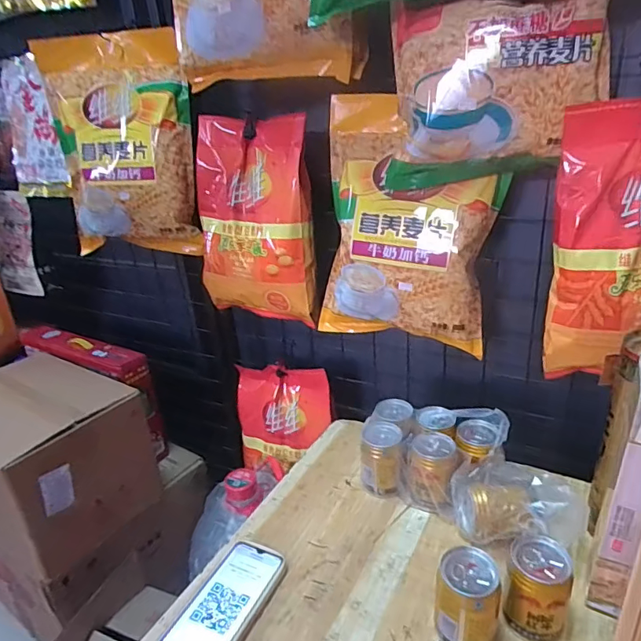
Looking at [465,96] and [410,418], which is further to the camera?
[410,418]

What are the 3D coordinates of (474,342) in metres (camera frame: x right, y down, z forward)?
(0.240, 0.035, 0.763)

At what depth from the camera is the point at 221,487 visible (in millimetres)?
976

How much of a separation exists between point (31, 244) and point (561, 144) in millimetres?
1204

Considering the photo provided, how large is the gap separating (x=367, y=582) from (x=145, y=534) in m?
0.623

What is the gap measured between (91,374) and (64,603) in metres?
0.528

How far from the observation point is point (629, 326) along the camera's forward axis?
60.2 cm

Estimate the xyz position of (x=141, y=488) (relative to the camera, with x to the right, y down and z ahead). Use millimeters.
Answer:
(-371, 348, 1009)

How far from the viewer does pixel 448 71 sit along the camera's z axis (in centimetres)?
58.8

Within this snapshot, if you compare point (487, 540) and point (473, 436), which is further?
point (473, 436)

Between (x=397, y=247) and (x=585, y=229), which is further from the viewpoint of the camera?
(x=397, y=247)

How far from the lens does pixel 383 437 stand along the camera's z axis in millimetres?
709

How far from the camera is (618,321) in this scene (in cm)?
60.3

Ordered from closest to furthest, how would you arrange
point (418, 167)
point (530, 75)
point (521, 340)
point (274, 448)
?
point (530, 75)
point (418, 167)
point (521, 340)
point (274, 448)

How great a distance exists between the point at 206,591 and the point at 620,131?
2.413 ft

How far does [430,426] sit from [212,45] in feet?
2.179

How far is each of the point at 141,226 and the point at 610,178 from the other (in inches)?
30.21

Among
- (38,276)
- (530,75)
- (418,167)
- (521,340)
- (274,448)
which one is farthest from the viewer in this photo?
(38,276)

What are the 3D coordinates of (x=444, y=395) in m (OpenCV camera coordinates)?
(0.227, 0.138, 0.896)

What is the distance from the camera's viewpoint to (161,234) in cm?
92.8

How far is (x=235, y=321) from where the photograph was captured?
1.107 m

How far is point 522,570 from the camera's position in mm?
500

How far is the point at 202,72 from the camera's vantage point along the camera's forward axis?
0.785 m
